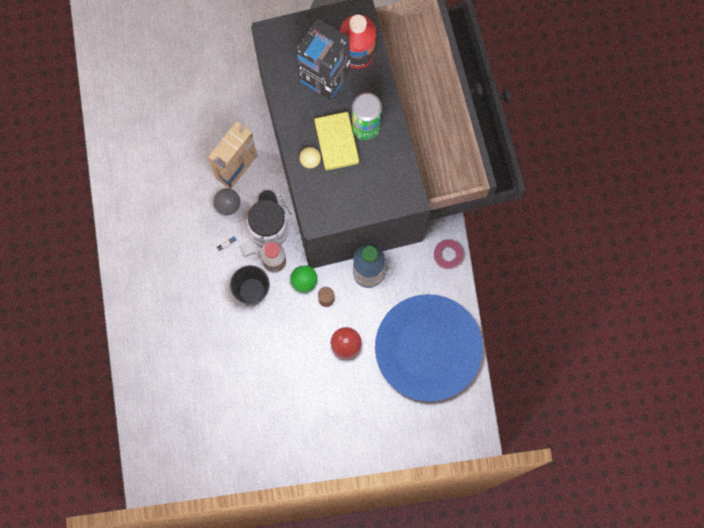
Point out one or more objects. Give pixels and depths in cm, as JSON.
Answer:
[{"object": "box", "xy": [233, 155], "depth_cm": 286.6}, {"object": "sponge", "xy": [336, 141], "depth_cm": 273.3}]

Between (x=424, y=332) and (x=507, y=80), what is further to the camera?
(x=507, y=80)

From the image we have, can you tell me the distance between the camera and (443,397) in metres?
2.930

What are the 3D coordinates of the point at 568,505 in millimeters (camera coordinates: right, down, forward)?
(554, 620, 3729)

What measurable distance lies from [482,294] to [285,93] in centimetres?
122.8

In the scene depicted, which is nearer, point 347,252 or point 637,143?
point 347,252

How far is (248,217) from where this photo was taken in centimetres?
289.5

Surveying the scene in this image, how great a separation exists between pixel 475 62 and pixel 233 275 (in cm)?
65.2

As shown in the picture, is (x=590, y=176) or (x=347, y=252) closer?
(x=347, y=252)

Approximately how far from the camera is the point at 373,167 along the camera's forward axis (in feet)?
9.019

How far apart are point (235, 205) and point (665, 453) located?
1440 mm

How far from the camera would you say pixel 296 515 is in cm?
324.8

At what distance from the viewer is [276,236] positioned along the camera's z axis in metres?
2.908

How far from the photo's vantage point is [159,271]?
9.844ft

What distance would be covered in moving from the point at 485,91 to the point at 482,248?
99.8 centimetres

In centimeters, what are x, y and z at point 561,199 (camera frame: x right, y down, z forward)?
(56.1, -17.3, 388.6)

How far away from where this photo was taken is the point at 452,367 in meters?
2.959

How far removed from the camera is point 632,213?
12.727 ft
